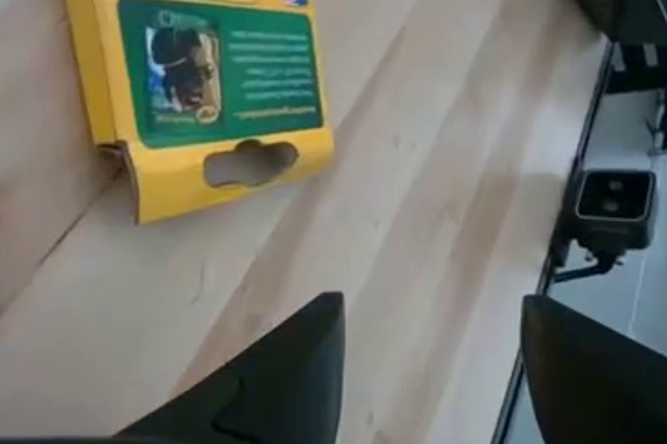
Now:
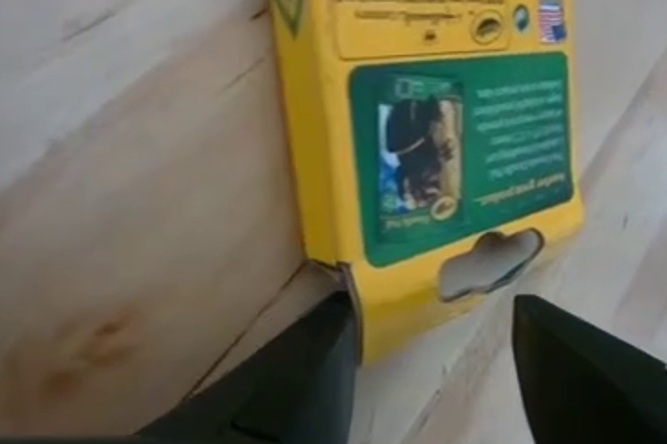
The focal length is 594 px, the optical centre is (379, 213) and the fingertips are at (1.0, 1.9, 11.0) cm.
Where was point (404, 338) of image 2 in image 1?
[182, 209]
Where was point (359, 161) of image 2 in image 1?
[130, 66]
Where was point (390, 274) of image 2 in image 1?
[161, 155]
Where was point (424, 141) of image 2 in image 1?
[187, 60]
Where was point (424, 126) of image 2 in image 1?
[186, 49]
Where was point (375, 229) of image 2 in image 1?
[147, 120]
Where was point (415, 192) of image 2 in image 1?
[181, 98]
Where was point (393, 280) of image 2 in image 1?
[164, 160]
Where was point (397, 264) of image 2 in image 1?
[167, 148]
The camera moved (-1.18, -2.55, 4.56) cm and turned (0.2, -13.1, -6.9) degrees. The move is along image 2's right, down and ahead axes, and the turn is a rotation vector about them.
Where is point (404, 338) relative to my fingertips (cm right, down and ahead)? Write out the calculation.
Same point in image 1: (182, 209)
Lens distortion: small
Without the rotation = (182, 209) rotated by (-0.2, 13.1, 6.9) degrees = (326, 197)
Shift in y = 197 - 338 = -141 px
Pixels from centre = 197 - 213 = -16 px
Depth = (focal length × move down - pixels from centre × move ahead) / shift = (594 × (-2.55) - (-16) × 4.56) / (-141) = (-1514.7 - (-72.96)) / (-141) = -1441.74 / (-141) = 10.2 cm
Right of the camera = (x - centre x) × depth / focal length = (404 - 379) × 10.2 / 594 = 0.4 cm
Down from the camera = (y - centre y) × depth / focal length = (338 - 213) × 10.2 / 594 = 2.1 cm
From the fingertips = (right, down, depth) - fingertips = (0.4, 2.1, 10.2) - (1.0, 1.9, 11.0) = (-0.6, 0.2, -0.8) cm
Between the fingers? yes
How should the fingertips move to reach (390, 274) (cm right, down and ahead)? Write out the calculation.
Same point in image 1: (161, 155)
Lens distortion: small
Without the rotation = (161, 155) rotated by (-0.2, 13.1, 6.9) degrees = (313, 144)
Shift in y = 144 - 274 = -130 px
Pixels from centre = 144 - 213 = -69 px
Depth = (focal length × move down - pixels from centre × move ahead) / shift = (594 × (-2.55) - (-69) × 4.56) / (-130) = (-1514.7 - (-314.64)) / (-130) = -1200.06 / (-130) = 9.2 cm
Right of the camera = (x - centre x) × depth / focal length = (390 - 379) × 9.2 / 594 = 0.2 cm
Down from the camera = (y - centre y) × depth / focal length = (274 - 213) × 9.2 / 594 = 0.9 cm
From the fingertips = (right, down, depth) - fingertips = (0.2, 0.9, 9.2) - (1.0, 1.9, 11.0) = (-0.8, -1.0, -1.8) cm
Between the fingers? maybe
